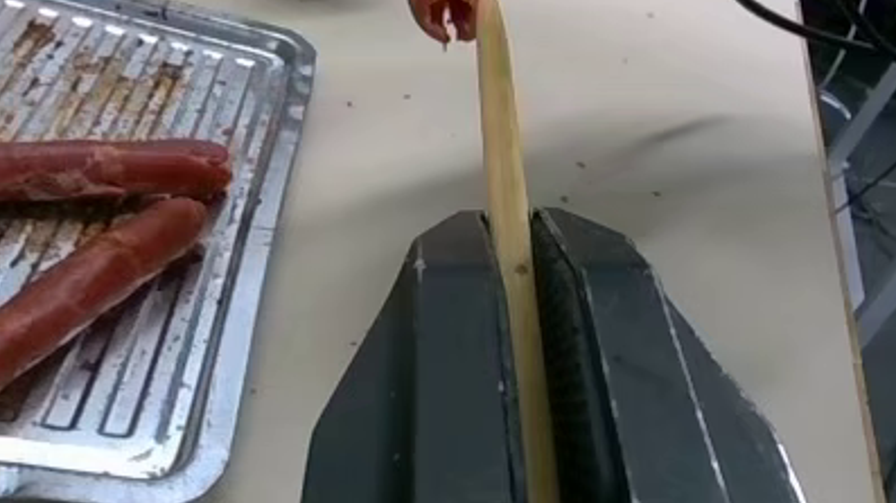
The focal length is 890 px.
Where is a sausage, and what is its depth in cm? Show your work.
Location: (127, 256)
Edge pixels: (36, 280), (75, 332)
Size in pixels = √((75 - 36)² + (332 - 280)²) = 65 px
Real size ≈ 1.5 cm
Depth = focal length × real size / size in pixels = 890 × 1.5 / 65 = 20.5 cm
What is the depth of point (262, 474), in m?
0.215
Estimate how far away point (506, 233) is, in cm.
9.0
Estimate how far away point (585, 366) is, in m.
0.068
